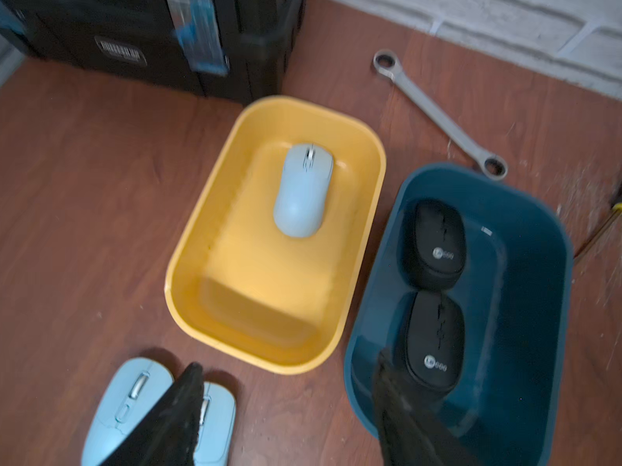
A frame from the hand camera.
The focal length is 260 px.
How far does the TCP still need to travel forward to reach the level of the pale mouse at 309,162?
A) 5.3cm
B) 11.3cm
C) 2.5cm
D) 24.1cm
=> D
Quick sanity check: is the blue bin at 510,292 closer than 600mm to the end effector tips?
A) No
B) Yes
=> B
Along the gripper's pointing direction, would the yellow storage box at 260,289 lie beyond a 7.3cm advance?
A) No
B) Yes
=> B
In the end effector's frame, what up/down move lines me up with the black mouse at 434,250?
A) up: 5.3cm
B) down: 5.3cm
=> B
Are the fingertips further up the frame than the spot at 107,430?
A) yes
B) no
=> A
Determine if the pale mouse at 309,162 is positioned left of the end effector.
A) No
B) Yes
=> A
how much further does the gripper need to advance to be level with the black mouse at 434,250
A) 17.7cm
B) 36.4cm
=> A
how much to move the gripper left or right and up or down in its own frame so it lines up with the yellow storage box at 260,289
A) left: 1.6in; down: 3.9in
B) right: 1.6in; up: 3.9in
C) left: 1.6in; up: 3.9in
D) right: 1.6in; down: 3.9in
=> A
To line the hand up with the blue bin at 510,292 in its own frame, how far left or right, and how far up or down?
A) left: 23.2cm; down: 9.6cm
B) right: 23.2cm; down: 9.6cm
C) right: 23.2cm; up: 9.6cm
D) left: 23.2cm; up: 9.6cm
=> B
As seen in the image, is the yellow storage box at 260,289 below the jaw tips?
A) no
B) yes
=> A
